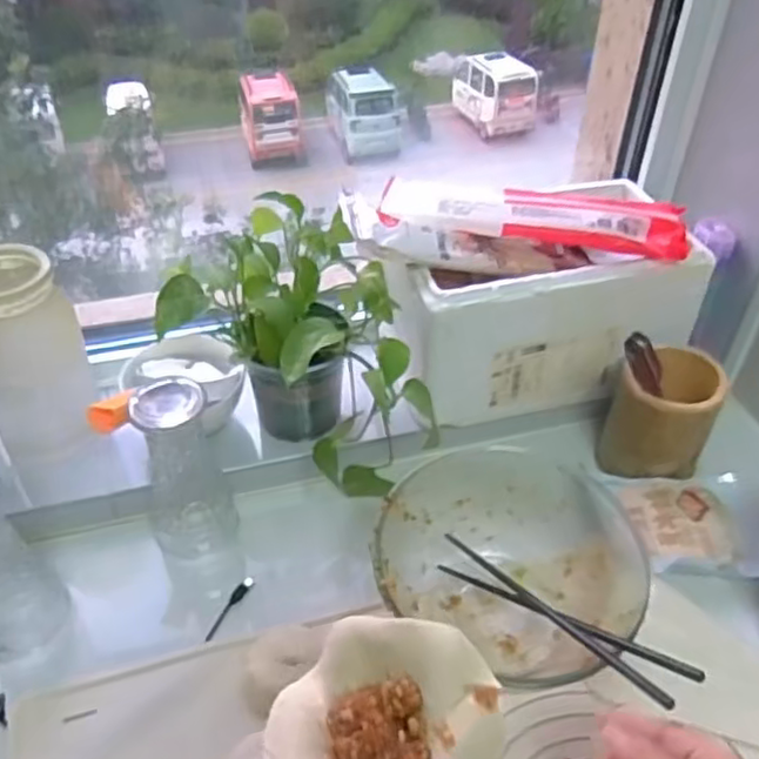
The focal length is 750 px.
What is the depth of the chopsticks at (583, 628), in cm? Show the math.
Endpoints: (445, 538), (704, 679)
True size: about 21.3 cm
Size in the image = sqrt((704 - 445)^2 + (679 - 538)^2) = 295 px
Distance from the camera = focal length * true size / size in the image = 750 * 21.3 / 295 = 54.2 cm
